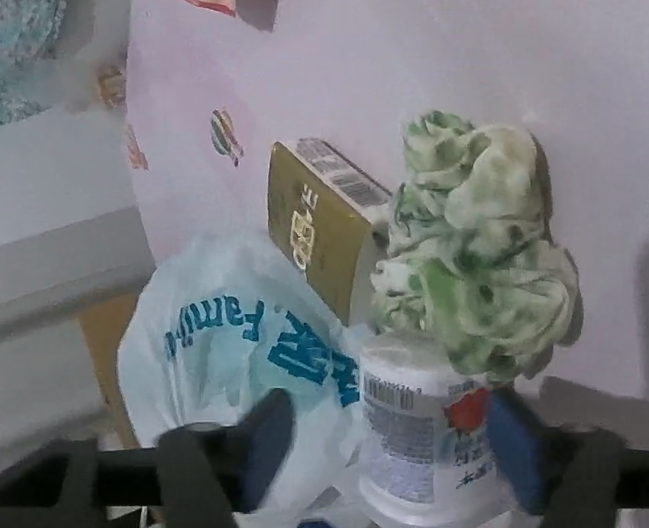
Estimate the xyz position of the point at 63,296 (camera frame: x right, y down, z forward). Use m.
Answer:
(-0.887, 0.102, 1.795)

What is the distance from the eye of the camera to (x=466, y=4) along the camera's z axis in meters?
0.170

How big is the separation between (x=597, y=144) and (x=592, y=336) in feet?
0.197

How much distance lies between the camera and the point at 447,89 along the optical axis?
0.190m

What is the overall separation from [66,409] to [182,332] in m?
1.604

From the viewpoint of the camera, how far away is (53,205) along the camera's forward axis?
1785 mm

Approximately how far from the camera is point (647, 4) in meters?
0.115

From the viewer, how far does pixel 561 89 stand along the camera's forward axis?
0.487ft

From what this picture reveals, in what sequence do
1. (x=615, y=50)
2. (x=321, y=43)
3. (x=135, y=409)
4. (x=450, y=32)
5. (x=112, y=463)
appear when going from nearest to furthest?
(x=112, y=463), (x=615, y=50), (x=450, y=32), (x=321, y=43), (x=135, y=409)

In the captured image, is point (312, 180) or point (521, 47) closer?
point (521, 47)

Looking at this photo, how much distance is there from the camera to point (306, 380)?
0.264m

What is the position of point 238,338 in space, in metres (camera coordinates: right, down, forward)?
(-0.043, 0.036, 0.280)

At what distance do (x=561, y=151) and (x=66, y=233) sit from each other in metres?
1.832

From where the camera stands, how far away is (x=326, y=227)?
0.240 metres

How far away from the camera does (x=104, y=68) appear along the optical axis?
1836 mm

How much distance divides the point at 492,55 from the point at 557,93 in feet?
0.093

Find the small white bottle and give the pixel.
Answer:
[424, 437]

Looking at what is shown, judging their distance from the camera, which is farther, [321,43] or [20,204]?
[20,204]
